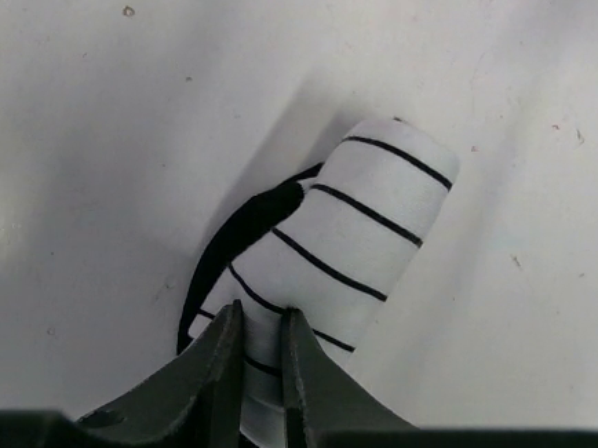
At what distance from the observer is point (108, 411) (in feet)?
0.245

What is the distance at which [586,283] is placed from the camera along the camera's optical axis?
0.771 ft

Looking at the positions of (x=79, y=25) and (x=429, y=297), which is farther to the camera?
(x=429, y=297)

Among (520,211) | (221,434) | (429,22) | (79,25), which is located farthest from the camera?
(520,211)

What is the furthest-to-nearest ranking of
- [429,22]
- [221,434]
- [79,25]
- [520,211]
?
[520,211], [429,22], [79,25], [221,434]

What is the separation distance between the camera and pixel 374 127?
14.8 centimetres

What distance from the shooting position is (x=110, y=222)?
5.80 inches

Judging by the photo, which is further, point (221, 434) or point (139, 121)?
point (139, 121)

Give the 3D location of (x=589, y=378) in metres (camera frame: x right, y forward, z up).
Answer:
(0.131, 0.241, -0.070)

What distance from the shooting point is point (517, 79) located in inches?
8.19

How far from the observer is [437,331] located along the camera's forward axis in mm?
201

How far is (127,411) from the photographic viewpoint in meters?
0.075

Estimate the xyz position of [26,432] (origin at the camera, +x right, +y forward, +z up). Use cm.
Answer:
(-1.7, 3.2, -1.3)

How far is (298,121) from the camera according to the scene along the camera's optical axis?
0.557ft

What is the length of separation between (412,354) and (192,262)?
90 millimetres

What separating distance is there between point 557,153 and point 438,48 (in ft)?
0.232

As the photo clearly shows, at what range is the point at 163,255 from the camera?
0.154 m

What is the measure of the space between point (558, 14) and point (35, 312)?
0.702ft

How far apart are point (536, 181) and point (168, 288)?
0.150 meters

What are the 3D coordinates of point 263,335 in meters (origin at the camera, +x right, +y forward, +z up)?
(-0.009, 0.141, -0.029)

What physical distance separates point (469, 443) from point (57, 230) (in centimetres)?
13.3

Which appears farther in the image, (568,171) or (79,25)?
(568,171)
